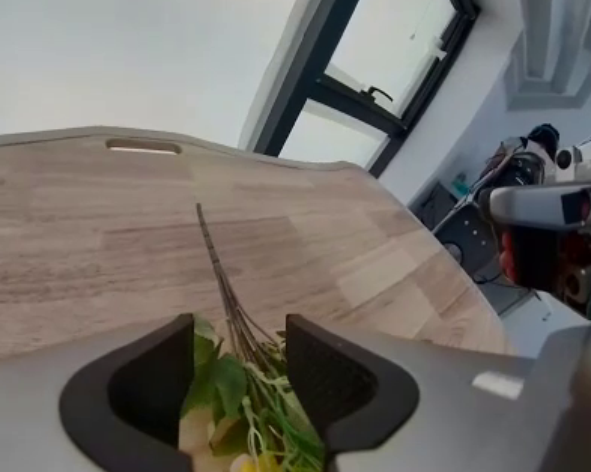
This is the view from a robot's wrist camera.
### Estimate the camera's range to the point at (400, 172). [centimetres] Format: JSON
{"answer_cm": 130.2}

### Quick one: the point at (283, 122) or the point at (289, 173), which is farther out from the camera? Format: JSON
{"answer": "point at (283, 122)"}

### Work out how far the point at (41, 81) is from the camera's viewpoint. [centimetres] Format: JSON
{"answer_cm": 26.5}

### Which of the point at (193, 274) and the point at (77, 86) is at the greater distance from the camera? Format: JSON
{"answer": "point at (77, 86)"}

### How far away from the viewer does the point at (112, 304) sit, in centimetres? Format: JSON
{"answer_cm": 13.3}

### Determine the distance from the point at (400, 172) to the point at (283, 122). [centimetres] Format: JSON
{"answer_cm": 88.2}

